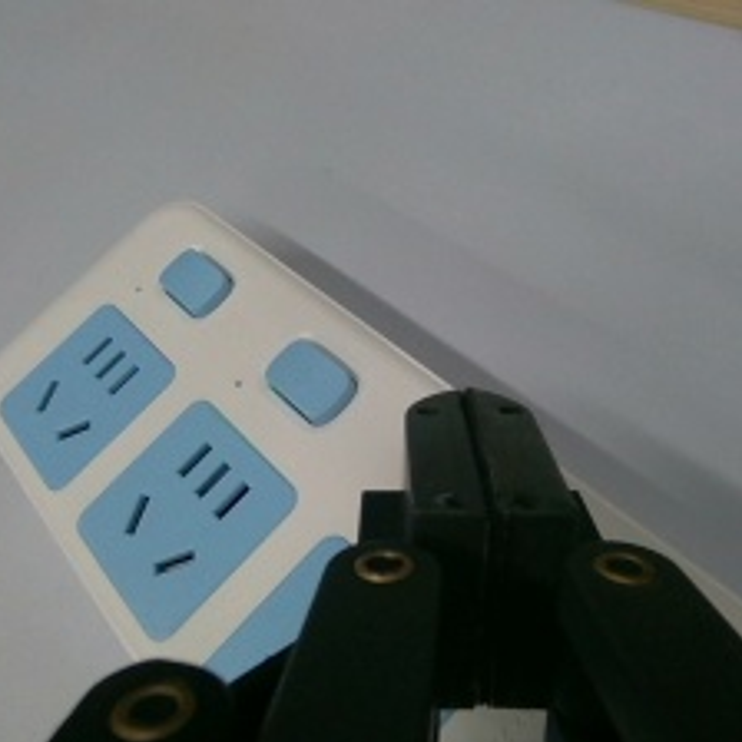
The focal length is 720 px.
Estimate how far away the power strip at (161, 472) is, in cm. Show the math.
Actual size ≈ 7.1 cm
Edges: (83, 581), (302, 278)
Apparent size = √((302 - 83)² + (581 - 278)²) = 374 px
Distance = focal length × actual size / apparent size = 720 × 7.1 / 374 = 13.7 cm
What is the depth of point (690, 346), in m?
0.145
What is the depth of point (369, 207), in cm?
19.3
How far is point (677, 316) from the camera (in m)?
0.149
